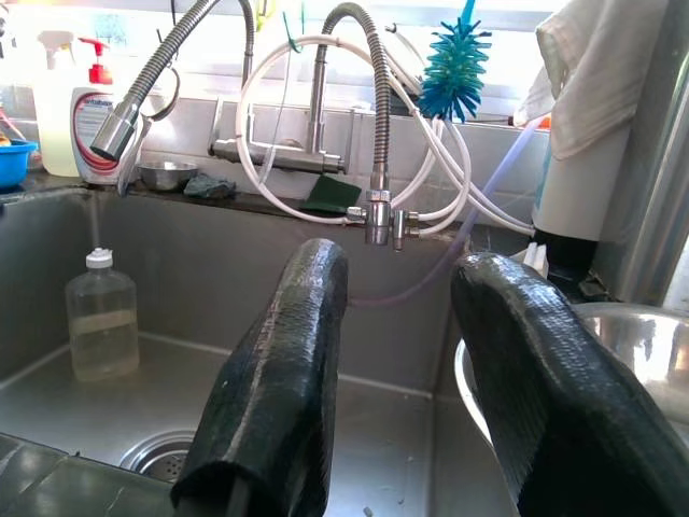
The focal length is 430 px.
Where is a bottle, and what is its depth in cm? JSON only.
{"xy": [101, 296], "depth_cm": 53.2}
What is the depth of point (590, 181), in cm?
39.0
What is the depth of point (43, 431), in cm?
46.9
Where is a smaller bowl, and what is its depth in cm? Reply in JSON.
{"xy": [166, 177], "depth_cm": 59.0}
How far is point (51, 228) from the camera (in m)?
0.552
